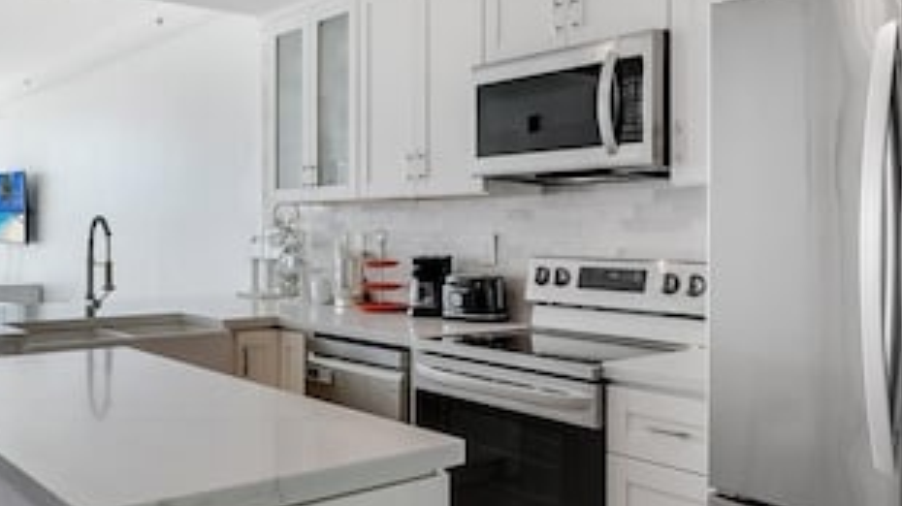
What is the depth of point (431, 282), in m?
3.564
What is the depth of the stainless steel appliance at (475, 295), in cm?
331.2
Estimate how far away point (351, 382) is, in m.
3.073
